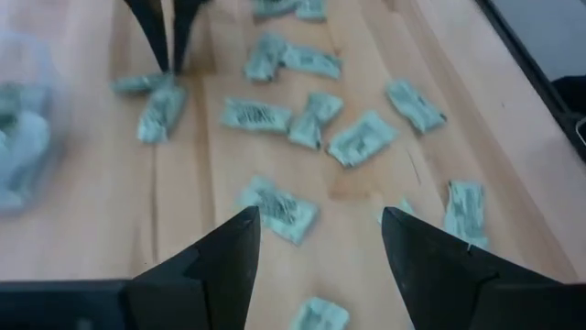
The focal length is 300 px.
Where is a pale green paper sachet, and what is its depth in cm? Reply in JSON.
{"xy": [357, 143], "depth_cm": 25.2}
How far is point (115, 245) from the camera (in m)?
0.212
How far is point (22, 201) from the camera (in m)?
0.221
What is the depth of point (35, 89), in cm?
25.1
